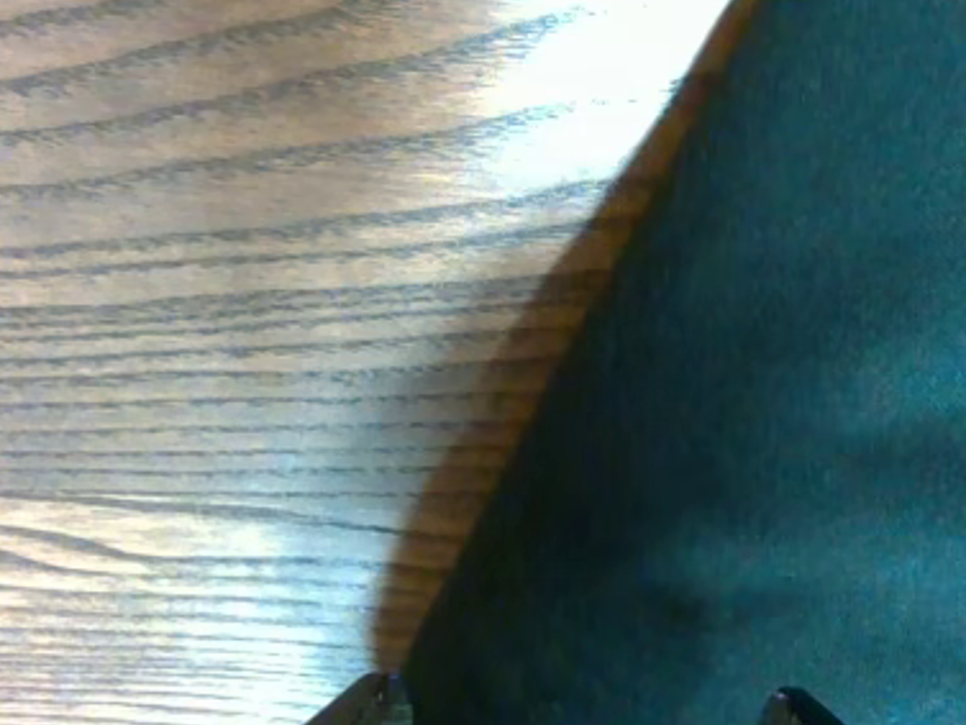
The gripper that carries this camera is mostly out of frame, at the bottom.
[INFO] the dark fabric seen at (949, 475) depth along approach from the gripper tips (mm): 68
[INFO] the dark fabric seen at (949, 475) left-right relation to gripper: right
